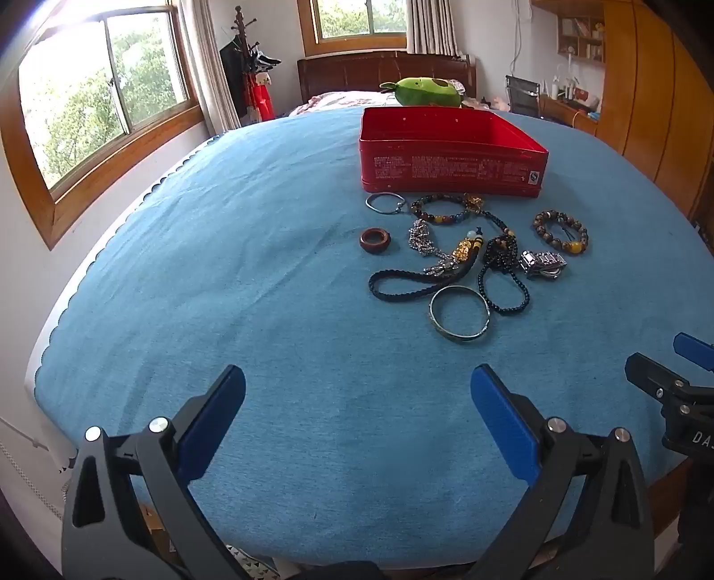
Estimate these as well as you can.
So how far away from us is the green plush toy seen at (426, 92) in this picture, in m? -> 0.553 metres from the camera.
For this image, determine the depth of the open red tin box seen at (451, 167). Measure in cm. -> Around 28.6 centimetres.
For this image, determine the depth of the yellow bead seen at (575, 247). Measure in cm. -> 22.4 centimetres or so.
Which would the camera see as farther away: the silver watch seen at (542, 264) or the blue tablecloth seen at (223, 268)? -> That's the blue tablecloth.
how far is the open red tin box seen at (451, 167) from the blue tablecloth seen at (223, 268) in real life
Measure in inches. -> The distance is about 10.9 inches.
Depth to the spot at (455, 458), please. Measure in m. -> The depth is 0.132 metres.
